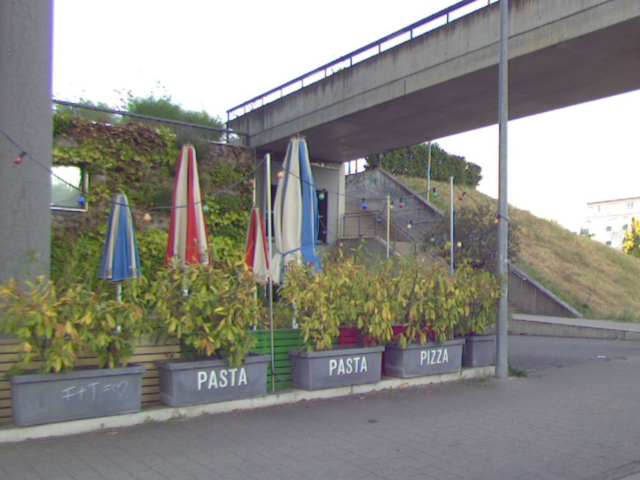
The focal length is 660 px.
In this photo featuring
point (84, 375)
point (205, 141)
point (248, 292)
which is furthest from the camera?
point (205, 141)

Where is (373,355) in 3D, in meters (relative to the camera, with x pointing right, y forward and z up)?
(0.64, 7.71, -1.29)

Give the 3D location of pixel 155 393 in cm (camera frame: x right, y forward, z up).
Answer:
(-161, 700, -150)

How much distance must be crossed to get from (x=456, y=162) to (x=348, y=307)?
23984 millimetres

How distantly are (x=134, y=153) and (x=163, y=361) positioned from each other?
1451cm

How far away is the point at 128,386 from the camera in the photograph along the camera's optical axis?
6.36 metres

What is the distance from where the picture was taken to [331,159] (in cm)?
2429

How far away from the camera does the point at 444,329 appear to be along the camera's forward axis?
8.24 metres

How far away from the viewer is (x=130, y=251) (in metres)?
16.7

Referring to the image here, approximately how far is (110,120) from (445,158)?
45.6 ft

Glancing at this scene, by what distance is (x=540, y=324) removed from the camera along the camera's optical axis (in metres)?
16.0

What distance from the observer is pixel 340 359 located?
7.45 m

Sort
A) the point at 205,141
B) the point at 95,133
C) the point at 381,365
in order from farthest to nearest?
the point at 205,141 > the point at 95,133 > the point at 381,365

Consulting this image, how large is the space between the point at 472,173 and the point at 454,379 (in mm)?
23878

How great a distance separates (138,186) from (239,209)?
10.2 ft

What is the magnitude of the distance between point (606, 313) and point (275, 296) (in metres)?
14.6

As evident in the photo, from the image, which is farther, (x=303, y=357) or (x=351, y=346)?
(x=351, y=346)

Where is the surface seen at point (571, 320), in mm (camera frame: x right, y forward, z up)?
(6715, 16888, -2042)

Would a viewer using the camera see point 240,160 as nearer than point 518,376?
No

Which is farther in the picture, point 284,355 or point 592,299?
point 592,299

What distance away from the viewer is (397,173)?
2822 centimetres

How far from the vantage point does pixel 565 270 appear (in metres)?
22.8

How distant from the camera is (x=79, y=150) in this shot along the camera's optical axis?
19.8m
